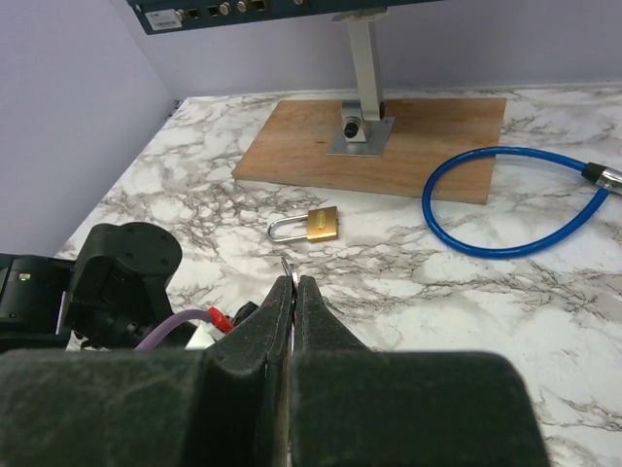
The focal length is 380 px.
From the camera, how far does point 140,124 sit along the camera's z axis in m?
0.94

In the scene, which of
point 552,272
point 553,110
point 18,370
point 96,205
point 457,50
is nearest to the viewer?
point 18,370

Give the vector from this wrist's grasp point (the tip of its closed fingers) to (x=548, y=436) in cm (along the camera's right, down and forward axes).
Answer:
(22.6, 16.8, 20.4)

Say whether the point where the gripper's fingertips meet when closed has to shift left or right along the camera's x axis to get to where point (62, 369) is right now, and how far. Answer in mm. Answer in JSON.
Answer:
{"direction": "left", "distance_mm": 16}

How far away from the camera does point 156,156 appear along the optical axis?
2.790ft

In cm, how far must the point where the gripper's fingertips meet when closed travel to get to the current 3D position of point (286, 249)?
43.3

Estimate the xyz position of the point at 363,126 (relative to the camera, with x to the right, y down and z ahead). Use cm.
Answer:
(8.2, -17.7, 62.2)

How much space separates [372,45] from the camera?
0.52 meters

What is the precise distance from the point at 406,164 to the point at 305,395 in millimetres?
594

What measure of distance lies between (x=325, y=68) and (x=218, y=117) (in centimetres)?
27.0

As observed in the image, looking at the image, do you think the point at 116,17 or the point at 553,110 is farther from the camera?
the point at 116,17

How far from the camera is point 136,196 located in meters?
0.78

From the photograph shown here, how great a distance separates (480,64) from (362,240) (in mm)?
384

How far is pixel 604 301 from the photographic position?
0.41 meters

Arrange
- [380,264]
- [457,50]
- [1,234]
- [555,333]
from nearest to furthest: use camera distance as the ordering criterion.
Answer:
[555,333]
[380,264]
[457,50]
[1,234]

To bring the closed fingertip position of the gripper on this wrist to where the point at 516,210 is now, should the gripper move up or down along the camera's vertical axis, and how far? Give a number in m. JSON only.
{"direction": "up", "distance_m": 0.053}

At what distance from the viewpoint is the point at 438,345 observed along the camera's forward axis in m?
0.43

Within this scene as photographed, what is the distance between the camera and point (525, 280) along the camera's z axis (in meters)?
0.45

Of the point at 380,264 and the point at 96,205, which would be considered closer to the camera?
the point at 380,264

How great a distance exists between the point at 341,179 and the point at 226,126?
1.159 feet

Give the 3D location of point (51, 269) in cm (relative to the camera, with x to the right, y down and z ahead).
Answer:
(-21.2, 2.7, 30.6)

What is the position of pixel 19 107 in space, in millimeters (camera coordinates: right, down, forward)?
(-546, -238, 701)

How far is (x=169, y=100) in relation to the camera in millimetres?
1007

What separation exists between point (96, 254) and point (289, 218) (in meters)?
0.36

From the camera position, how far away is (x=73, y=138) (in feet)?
2.60

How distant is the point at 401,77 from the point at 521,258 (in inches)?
16.68

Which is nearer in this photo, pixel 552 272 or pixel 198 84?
pixel 552 272
